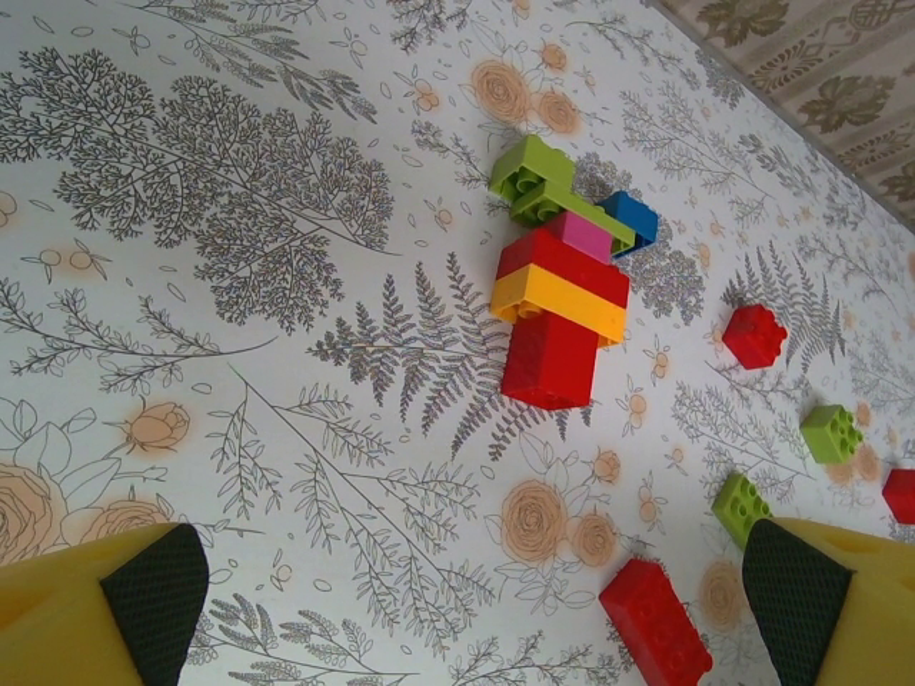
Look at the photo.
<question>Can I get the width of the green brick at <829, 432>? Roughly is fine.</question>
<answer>4 cm</answer>
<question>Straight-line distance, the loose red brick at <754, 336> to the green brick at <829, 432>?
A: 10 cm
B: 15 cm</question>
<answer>A</answer>
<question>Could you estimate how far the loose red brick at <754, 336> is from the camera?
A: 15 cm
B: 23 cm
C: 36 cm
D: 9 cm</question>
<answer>C</answer>
